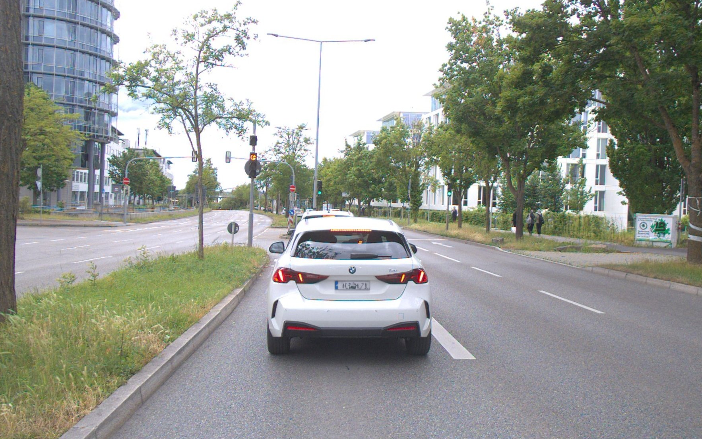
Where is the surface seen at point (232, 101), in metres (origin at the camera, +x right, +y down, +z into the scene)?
(-2.85, -2.70, 15.40)

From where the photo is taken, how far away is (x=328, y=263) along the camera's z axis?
6.47m

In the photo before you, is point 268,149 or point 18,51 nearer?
point 18,51

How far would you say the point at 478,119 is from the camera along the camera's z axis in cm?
3348

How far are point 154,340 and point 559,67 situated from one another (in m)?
17.7

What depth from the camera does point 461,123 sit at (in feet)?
107

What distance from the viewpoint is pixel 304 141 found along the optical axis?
77.7 metres

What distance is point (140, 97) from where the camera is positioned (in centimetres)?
1395

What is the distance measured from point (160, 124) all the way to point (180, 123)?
4.54 ft

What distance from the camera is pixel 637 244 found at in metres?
30.5

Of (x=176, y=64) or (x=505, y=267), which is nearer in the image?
(x=176, y=64)

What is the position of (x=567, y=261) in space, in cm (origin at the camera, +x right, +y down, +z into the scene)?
(705, 132, 2104)

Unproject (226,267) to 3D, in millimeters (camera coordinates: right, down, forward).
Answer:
(-2710, 1005, 13992)

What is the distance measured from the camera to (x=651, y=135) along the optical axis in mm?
32491

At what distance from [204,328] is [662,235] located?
27554 millimetres

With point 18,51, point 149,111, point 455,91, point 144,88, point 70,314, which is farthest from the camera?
point 455,91

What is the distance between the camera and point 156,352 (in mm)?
6202

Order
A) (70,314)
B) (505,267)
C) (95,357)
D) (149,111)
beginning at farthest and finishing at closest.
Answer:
1. (505,267)
2. (149,111)
3. (70,314)
4. (95,357)

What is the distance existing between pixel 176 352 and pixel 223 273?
6591mm

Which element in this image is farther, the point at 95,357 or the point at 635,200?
the point at 635,200

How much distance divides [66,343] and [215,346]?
1.92 meters

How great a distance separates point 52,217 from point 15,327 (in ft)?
179

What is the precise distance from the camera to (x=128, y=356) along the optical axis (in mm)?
5862
